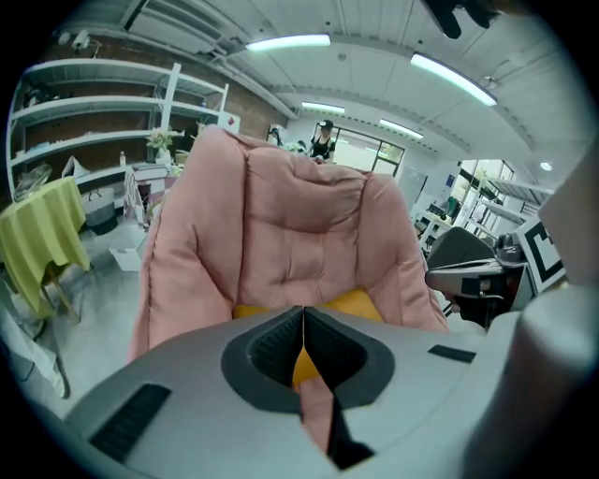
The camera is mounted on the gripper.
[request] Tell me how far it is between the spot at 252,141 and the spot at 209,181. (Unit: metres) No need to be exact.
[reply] 0.19 metres
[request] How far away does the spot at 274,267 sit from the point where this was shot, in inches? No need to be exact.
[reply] 14 inches
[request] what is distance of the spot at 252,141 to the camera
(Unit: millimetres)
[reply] 332 millimetres
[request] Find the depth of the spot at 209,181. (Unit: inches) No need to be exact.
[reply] 9 inches
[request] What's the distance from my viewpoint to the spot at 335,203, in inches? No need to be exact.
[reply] 15 inches
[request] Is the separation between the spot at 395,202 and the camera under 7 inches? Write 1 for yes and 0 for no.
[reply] 0
